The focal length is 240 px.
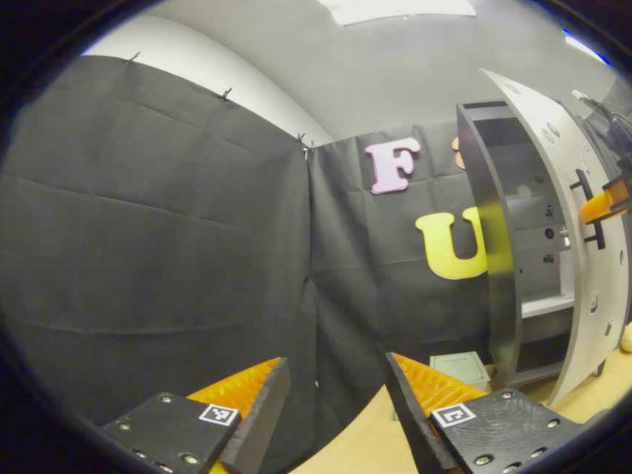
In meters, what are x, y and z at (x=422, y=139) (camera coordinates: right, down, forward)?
(0.594, -0.640, 1.132)

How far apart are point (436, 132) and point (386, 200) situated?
1.875 feet

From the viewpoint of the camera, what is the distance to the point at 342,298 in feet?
3.971

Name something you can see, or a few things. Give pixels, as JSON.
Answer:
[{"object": "white shelf", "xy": [547, 305]}, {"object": "grey cabinet", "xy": [501, 268]}, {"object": "wooden table", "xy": [367, 451]}, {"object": "pale green square coaster", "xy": [460, 366]}]

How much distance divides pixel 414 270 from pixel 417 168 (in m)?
0.613

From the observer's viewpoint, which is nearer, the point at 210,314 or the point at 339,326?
the point at 210,314

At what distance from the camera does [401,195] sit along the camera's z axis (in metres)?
1.155

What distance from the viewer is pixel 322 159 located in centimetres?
142.5

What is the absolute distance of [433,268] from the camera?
1.003 m

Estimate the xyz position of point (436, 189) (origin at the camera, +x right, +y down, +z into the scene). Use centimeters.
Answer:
(61.4, -27.9, 106.9)

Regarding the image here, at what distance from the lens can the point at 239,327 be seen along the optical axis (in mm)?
939

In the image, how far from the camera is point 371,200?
1.229 meters

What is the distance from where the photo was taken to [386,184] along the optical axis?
1.224 metres

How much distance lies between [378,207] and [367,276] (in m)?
0.418

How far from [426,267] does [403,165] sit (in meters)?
0.640

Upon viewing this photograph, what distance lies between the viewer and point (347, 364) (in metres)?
1.137
